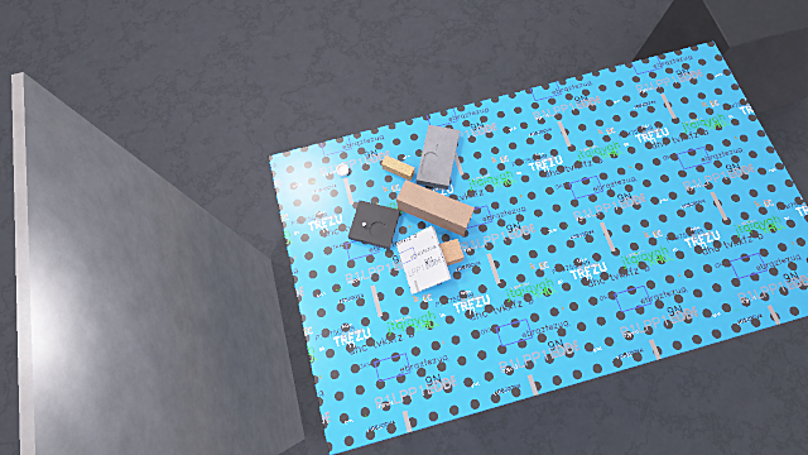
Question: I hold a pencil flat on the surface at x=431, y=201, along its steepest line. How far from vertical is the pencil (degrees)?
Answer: roughly 90 deg

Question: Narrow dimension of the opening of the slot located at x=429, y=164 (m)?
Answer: roughly 0.038 m

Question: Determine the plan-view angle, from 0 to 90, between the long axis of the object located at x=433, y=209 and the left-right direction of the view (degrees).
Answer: roughly 24 deg

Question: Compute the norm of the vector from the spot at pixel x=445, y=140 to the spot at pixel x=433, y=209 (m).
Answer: roughly 0.214 m

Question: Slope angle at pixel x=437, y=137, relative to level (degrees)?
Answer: roughly 0 deg

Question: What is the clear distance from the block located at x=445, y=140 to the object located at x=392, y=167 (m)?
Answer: roughly 0.010 m

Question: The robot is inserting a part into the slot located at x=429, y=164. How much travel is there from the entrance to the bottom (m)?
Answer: roughly 0.005 m

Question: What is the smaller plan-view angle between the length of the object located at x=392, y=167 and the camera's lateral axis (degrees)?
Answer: roughly 26 deg

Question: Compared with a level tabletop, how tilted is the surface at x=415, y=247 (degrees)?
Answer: roughly 33 deg

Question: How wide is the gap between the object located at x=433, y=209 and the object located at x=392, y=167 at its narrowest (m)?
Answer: roughly 0.029 m

